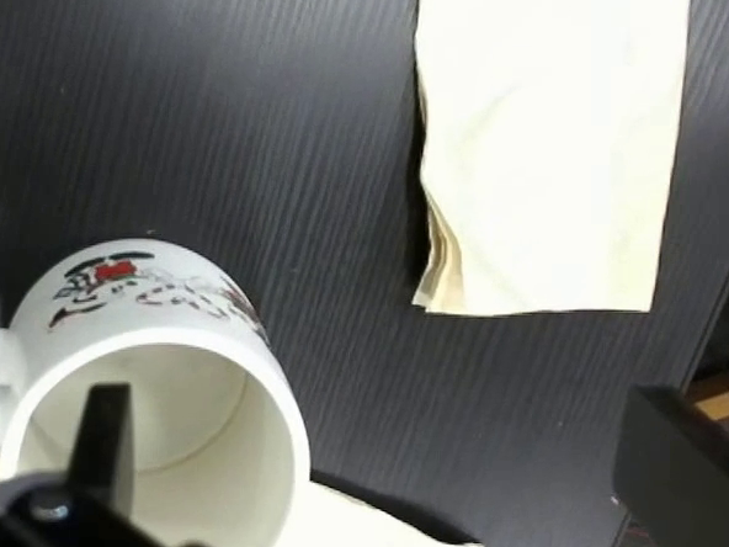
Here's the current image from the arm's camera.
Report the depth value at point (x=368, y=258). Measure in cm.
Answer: 36.6
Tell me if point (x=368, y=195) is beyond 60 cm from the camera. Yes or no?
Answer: No.
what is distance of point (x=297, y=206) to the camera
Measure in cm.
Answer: 35.1
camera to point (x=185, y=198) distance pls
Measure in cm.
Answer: 33.6
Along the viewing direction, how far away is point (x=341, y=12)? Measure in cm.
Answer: 33.9
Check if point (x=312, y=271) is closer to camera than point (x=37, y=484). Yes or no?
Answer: No.
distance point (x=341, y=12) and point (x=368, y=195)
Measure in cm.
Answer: 6.9
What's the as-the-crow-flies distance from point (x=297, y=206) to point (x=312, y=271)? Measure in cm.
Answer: 2.7
